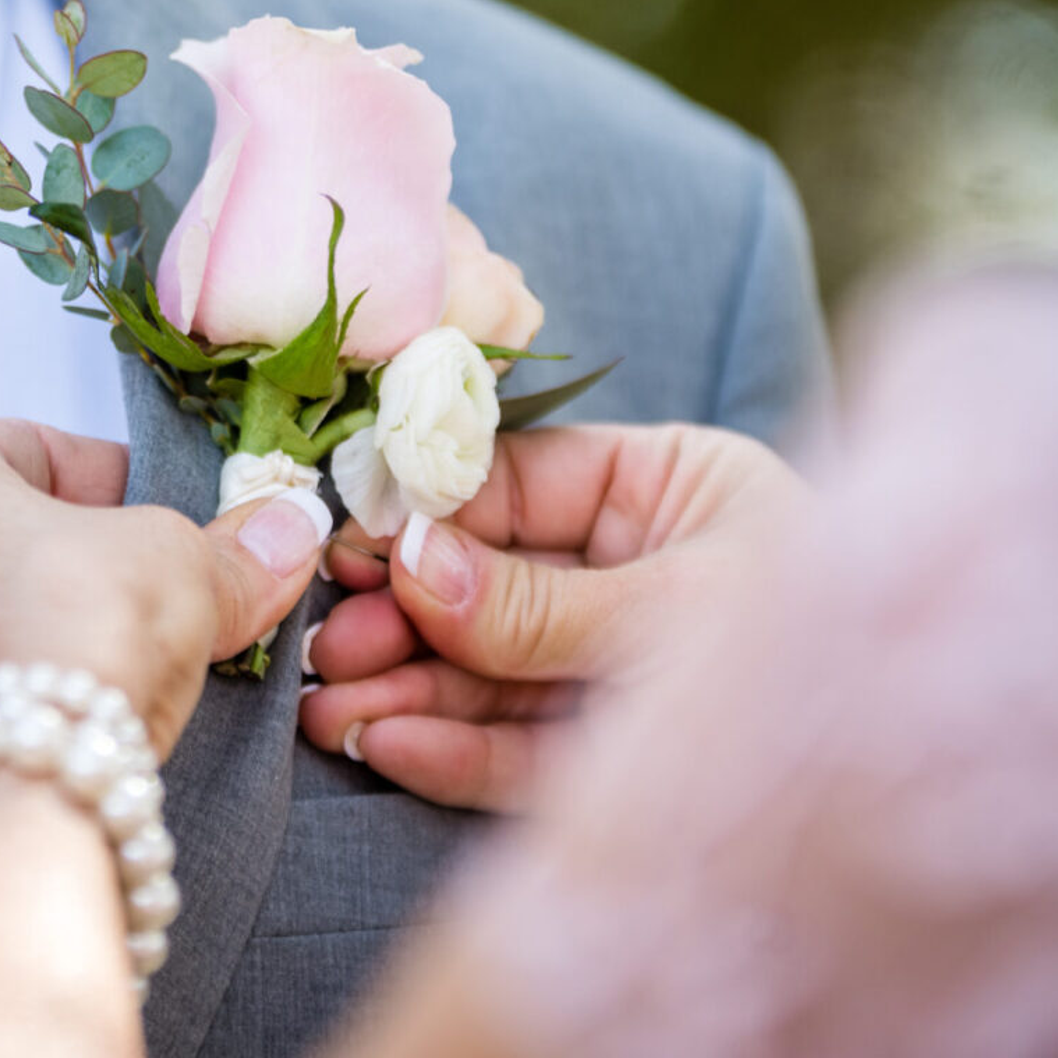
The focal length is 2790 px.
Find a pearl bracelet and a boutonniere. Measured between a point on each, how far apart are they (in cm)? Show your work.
Pearl bracelet: pixel (75, 761), depth ≈ 46.6 cm
Boutonniere: pixel (285, 266), depth ≈ 55.0 cm
Difference in the image plane ≈ 9.2 cm
Depth difference = 55.0 − 46.6 = 8.4 cm
Distance = √(difference in the image plane² + depth difference²) = √(9.2² + 8.4²) = 12.5 cm
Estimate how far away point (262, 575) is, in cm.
54.3
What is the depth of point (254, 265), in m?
0.552
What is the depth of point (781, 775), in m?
0.414
